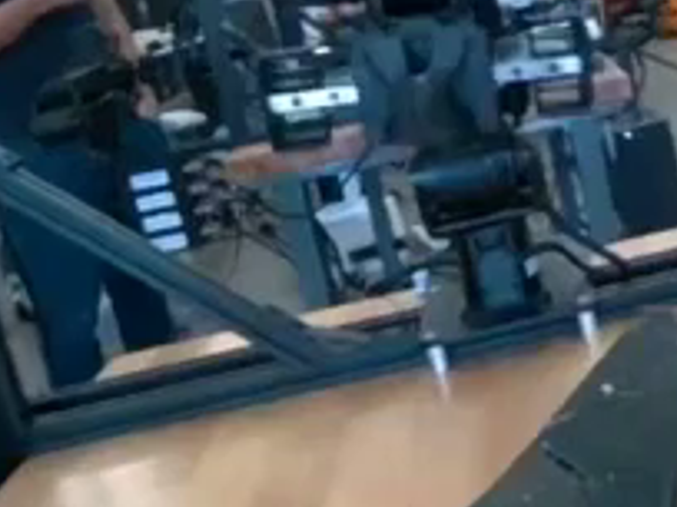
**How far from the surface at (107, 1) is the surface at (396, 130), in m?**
The distance is about 2.194 m.

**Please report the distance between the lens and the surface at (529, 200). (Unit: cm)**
It's 74.7 cm away.

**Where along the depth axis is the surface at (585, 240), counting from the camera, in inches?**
Looks like 30.5 in.

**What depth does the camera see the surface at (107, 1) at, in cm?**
Approximately 265.4 cm.

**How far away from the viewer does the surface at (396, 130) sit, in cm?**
It's about 59.6 cm away.

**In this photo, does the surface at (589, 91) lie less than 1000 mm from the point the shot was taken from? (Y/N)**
Y.

